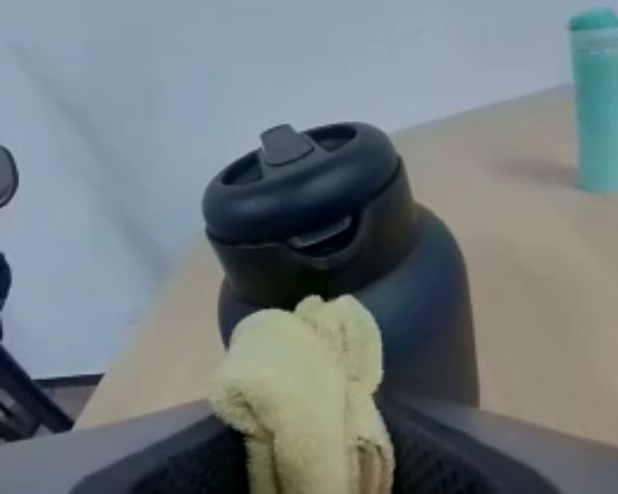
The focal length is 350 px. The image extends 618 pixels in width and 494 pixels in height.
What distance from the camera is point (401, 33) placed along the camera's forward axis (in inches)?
31.71

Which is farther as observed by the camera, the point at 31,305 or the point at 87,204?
the point at 31,305

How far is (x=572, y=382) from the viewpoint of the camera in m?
0.22

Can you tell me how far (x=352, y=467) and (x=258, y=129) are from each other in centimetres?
98.7

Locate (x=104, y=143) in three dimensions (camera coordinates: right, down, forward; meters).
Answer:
(-0.664, -0.323, 1.034)

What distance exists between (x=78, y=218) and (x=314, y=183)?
138.2 centimetres

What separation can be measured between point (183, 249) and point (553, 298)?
115.3cm

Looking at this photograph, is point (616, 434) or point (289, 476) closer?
point (289, 476)

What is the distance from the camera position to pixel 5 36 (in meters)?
0.85

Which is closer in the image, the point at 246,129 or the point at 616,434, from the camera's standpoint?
the point at 616,434

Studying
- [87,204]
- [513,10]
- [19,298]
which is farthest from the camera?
[19,298]

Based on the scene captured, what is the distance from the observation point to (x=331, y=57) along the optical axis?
856mm

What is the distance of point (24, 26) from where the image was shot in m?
0.84

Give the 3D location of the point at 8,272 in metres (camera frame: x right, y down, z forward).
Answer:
(-0.743, 0.077, 0.739)

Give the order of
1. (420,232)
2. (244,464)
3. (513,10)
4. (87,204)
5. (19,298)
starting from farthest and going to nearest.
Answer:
(19,298) > (87,204) > (513,10) > (420,232) > (244,464)

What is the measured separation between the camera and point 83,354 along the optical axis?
5.430ft

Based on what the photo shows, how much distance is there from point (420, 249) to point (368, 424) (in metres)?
0.08

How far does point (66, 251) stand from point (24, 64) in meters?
0.72

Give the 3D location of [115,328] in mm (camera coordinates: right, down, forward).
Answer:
(-876, 383, 1513)

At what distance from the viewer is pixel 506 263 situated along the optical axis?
0.36 metres

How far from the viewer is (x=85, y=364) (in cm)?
170.2

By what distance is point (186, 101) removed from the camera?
0.95 m

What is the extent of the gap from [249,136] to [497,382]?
910 mm
